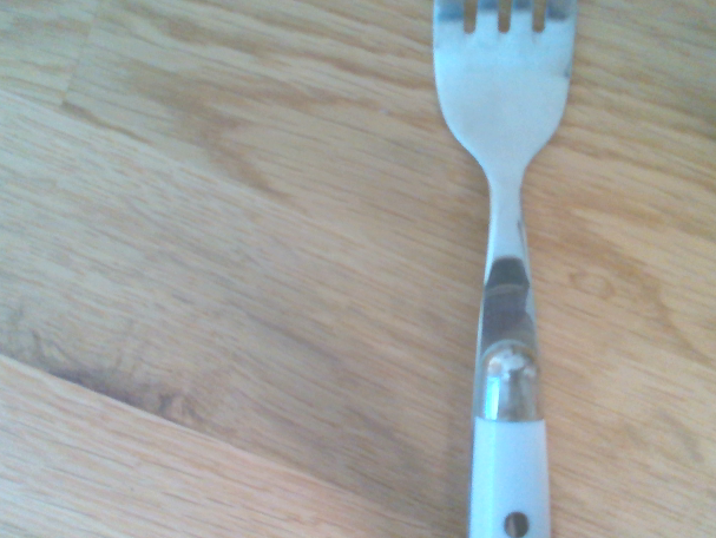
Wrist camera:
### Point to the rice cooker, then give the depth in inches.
I'd need a view that shows the rice cooker, and this one doesn't.

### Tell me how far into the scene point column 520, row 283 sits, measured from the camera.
Maybe 6 in.

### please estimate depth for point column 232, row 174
That's 6 in.

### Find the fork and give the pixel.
column 507, row 221

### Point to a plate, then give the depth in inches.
I can't tell, because I don't see any plate.

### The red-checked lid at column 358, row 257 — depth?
This image doesn't seem to have a red-checked lid in it.

